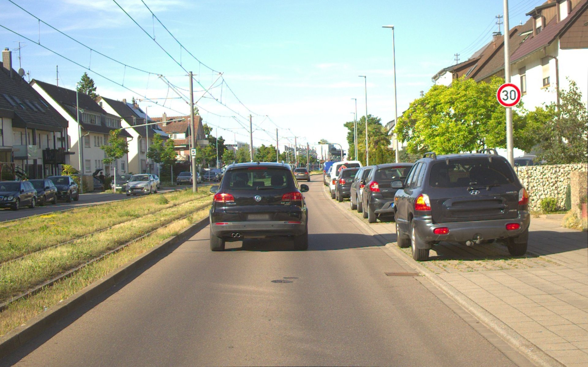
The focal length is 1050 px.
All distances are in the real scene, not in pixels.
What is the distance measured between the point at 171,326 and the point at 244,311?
4.40ft

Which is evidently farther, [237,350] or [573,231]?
[573,231]

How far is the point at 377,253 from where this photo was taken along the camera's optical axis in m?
19.0

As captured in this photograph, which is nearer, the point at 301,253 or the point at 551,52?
the point at 301,253

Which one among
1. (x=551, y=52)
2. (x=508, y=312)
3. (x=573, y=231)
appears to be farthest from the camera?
(x=551, y=52)

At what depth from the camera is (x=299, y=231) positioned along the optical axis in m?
18.7

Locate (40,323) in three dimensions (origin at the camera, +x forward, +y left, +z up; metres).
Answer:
(9.87, 2.37, -1.35)

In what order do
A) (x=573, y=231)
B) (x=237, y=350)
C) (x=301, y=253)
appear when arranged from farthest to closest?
(x=573, y=231), (x=301, y=253), (x=237, y=350)

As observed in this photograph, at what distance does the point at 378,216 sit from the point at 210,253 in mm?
8431

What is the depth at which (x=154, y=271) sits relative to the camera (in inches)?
631

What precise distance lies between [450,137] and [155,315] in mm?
34845

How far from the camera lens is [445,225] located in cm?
1592

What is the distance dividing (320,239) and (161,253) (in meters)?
5.23

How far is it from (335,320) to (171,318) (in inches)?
67.2

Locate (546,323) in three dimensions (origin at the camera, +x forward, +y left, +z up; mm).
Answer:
(10335, -2509, -1403)

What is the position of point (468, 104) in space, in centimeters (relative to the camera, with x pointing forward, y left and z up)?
(4502, -756, 322)

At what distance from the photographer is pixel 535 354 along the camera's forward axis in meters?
8.86

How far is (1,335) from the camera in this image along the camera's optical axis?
959cm

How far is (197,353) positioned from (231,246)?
1043 cm

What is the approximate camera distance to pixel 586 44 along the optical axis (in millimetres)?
44575

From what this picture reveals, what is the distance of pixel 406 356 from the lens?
8877 millimetres

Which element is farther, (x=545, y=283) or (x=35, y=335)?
(x=545, y=283)

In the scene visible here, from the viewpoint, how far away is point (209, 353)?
353 inches
